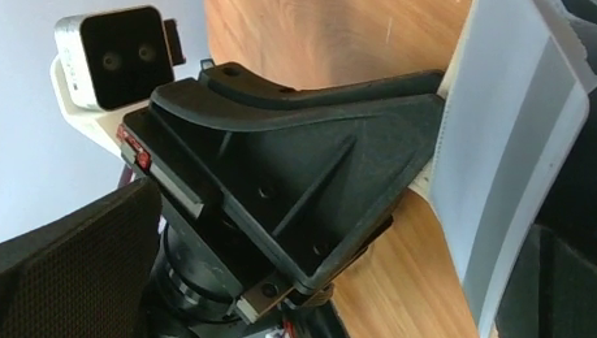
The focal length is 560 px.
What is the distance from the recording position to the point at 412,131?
0.573 ft

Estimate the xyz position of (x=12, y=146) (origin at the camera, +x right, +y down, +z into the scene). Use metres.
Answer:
(-0.326, -0.027, 0.662)

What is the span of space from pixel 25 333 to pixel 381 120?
120 mm

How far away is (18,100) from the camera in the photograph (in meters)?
0.630

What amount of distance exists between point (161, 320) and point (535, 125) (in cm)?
21.5

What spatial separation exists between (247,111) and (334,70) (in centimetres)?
8.1

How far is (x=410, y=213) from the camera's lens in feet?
0.768

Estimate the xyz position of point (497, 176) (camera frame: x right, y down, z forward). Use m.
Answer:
(0.045, 0.002, 0.125)

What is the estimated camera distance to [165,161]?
218 millimetres

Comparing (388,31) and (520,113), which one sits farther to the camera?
(388,31)

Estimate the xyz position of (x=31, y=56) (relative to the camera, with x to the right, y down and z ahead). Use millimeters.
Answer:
(-281, -120, 603)

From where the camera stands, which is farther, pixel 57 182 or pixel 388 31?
pixel 57 182

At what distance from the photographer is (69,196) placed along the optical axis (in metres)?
0.735

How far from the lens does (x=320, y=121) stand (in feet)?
0.633

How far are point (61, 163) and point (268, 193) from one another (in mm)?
557

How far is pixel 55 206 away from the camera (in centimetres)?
73.5

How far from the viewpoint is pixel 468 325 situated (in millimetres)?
210

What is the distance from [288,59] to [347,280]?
0.459 ft

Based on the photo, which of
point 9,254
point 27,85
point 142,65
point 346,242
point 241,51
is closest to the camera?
point 9,254

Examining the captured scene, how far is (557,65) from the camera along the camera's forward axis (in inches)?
3.98

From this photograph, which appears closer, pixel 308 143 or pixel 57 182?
pixel 308 143

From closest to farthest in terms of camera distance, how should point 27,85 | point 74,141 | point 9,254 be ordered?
point 9,254 < point 27,85 < point 74,141

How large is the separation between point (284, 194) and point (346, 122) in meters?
0.041
